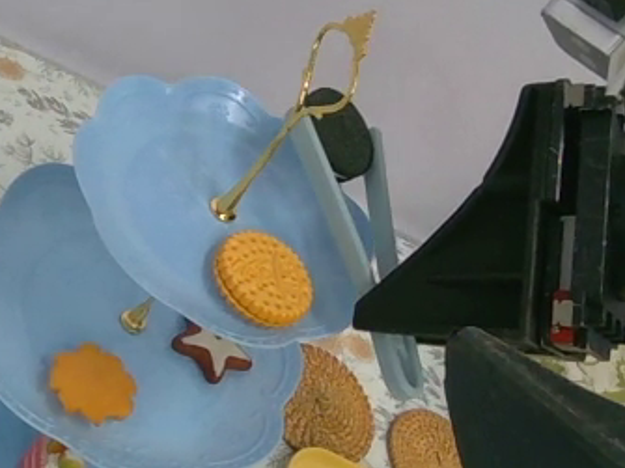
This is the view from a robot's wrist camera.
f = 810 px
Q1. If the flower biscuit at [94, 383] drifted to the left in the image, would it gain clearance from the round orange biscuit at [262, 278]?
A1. yes

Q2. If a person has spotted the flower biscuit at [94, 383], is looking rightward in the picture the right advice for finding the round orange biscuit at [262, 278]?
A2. yes

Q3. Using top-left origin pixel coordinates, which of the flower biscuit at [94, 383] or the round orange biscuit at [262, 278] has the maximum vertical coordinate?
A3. the flower biscuit

